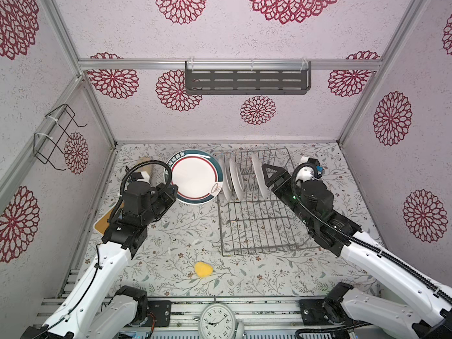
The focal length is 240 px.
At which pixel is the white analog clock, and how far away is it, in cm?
(217, 320), 70.9 cm
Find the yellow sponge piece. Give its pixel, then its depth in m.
(203, 269), 0.828 m
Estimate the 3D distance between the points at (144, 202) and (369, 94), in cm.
102.1
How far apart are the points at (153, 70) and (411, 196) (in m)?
1.073
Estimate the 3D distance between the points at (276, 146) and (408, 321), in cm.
84.9
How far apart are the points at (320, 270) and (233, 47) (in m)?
0.867
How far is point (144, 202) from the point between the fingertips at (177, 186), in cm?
20.4
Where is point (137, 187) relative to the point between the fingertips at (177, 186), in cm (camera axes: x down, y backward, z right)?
-1.3, 19.5, -6.5
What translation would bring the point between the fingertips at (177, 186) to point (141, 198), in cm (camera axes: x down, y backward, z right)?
1.2, 20.7, -5.1
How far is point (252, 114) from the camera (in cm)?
116.4
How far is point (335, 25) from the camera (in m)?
0.856
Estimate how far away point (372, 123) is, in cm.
105.0
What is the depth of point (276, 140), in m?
1.271
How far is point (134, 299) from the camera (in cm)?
64.1
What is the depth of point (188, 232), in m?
0.932
